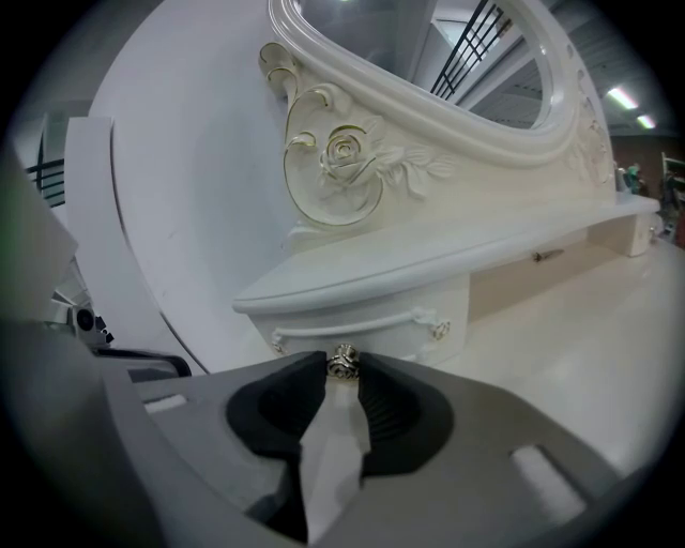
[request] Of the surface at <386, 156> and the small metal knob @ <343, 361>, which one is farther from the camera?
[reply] the surface at <386, 156>
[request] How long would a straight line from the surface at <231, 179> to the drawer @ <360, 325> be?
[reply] 32.0cm
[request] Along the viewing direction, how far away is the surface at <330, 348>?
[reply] 11.3cm
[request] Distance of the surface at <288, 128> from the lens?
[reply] 15.8cm
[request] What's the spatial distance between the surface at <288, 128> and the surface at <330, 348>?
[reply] 25.1cm
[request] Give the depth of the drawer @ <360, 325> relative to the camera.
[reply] 10.5cm
